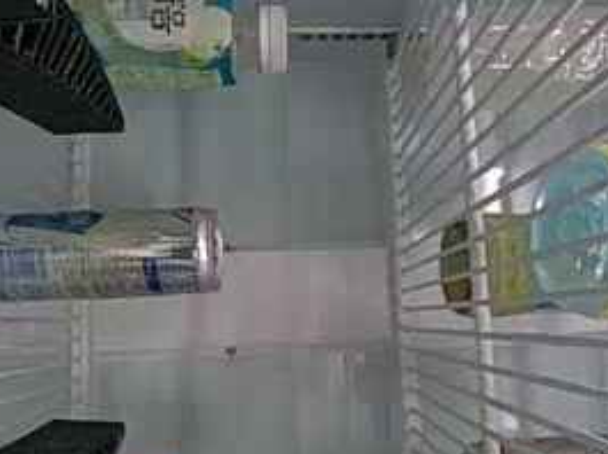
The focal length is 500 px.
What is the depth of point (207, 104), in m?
0.46
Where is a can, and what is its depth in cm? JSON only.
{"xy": [102, 255], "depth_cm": 27.4}
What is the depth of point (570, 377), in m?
0.47
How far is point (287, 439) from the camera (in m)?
0.44
